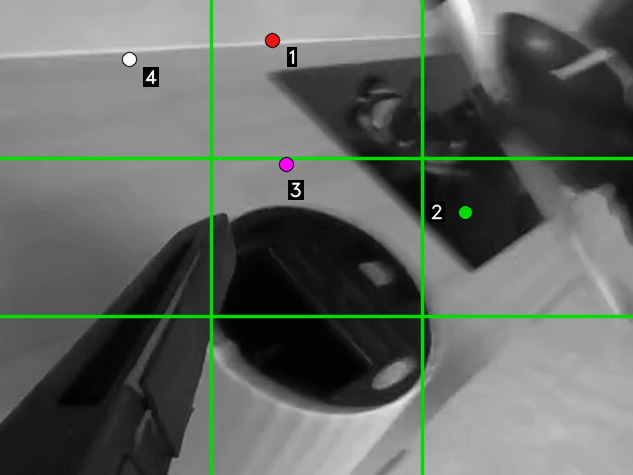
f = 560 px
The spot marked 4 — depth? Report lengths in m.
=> Looks like 0.735 meters.
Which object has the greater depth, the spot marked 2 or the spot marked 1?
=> The spot marked 1 is the farther one.
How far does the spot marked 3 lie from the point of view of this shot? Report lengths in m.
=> 0.717 meters or so.
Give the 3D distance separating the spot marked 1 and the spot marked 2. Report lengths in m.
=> 0.398 meters
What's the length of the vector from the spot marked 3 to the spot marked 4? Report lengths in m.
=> Close to 0.229 meters.
